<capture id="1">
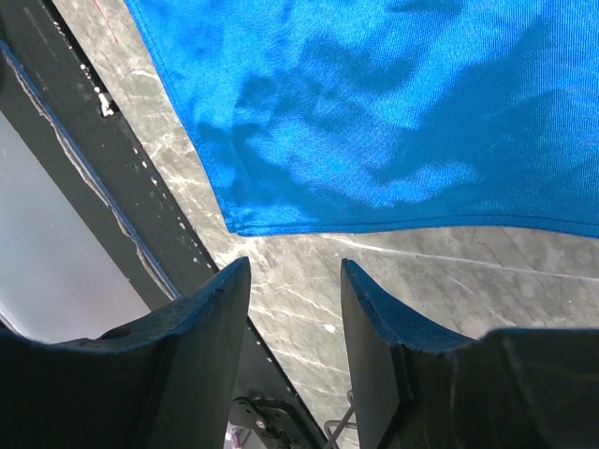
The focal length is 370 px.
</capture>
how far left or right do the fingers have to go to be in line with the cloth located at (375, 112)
right by 0.037 m
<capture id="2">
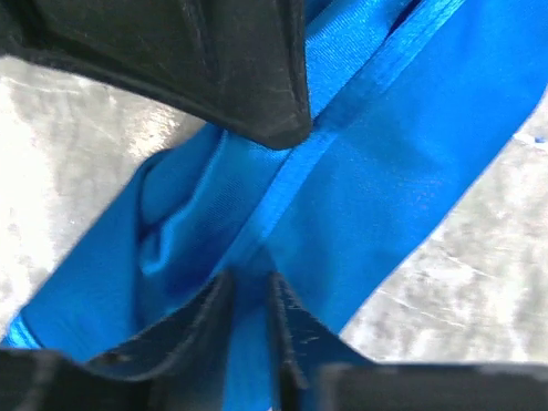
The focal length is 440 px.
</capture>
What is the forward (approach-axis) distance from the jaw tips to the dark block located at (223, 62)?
0.018 m
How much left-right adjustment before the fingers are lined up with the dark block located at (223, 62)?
left by 0.005 m
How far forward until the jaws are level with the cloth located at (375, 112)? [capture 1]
0.070 m
